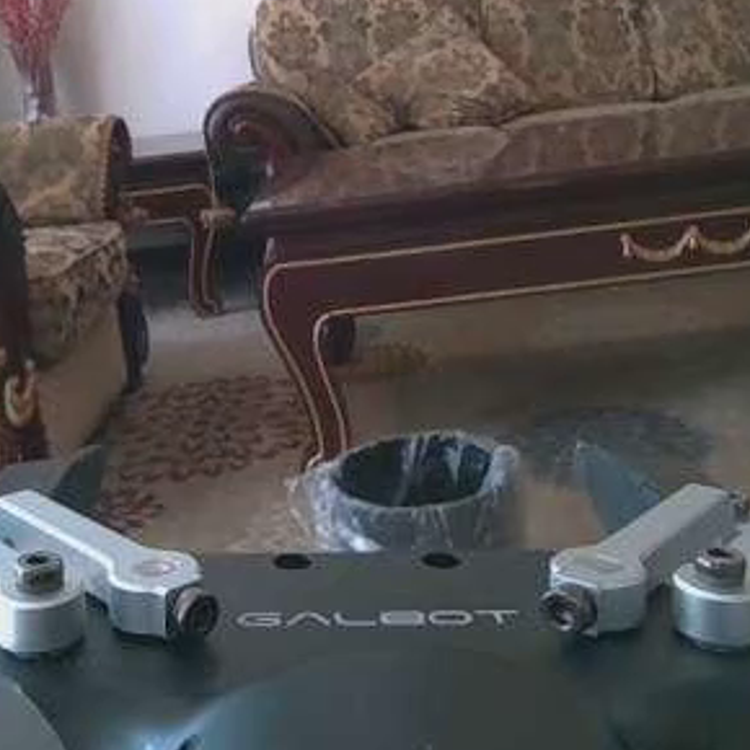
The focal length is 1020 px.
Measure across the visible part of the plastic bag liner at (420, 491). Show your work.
Actual span: about 26.6 cm
Edge pixels: (296, 491), (518, 491)
Apparent span = 518 - 296 = 222 px
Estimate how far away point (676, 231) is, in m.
1.694
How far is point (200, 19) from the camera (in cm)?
375.4
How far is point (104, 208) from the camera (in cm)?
230.0
